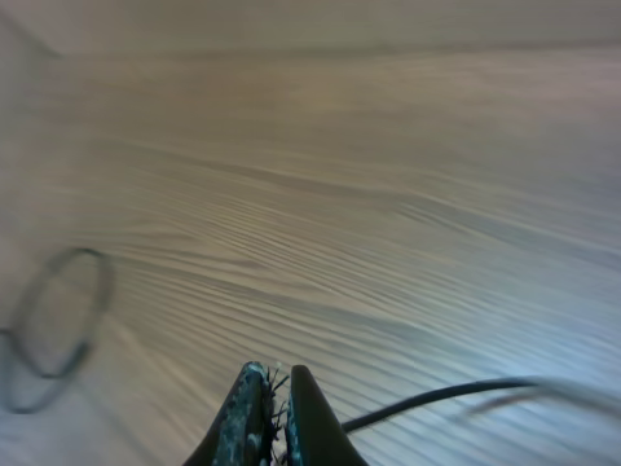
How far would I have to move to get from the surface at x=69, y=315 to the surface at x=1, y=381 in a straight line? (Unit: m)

0.127

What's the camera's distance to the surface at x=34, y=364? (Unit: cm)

48.9

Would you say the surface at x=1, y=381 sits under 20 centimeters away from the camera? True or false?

False

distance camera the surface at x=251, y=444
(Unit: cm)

6.0

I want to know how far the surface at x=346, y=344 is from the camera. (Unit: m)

0.326

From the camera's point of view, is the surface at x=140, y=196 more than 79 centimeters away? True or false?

False

